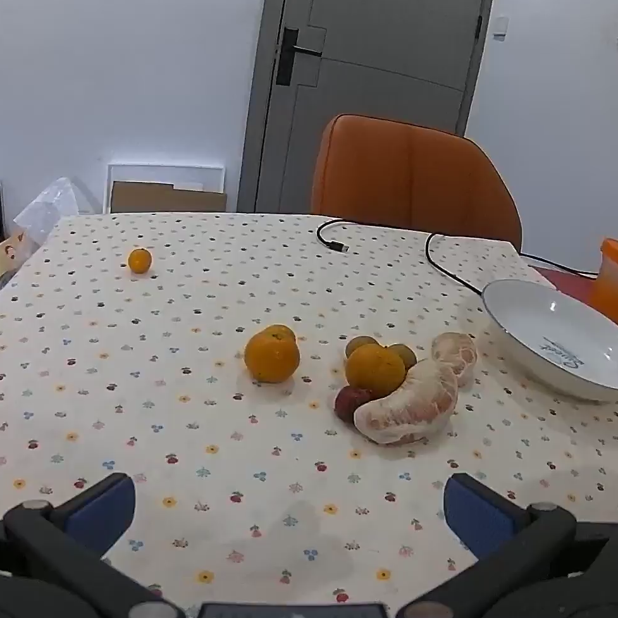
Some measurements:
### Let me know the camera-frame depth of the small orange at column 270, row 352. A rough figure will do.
Close to 12 in.

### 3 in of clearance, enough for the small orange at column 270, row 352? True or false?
true

